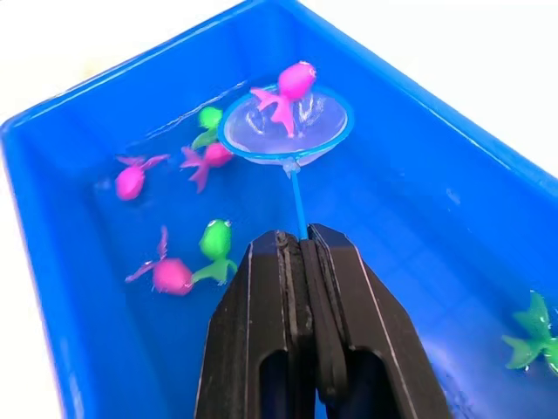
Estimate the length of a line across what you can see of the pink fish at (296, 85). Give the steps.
True span ≈ 3.0 cm
Edge pixels: (275, 109), (313, 68)
Span in pixels = √((313 - 275)² + (109 - 68)²) = 56 px
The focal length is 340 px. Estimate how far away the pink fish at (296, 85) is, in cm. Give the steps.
Distance = focal length · true span / span in pixels = 340 · 3.0 / 56 = 18.2 cm
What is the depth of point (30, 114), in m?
0.20
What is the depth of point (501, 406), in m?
0.14
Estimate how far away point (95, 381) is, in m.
0.12
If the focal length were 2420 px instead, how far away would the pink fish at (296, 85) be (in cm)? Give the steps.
Distance = focal length · true span / span in pixels = 2420 · 3.0 / 56 = 129.6 cm
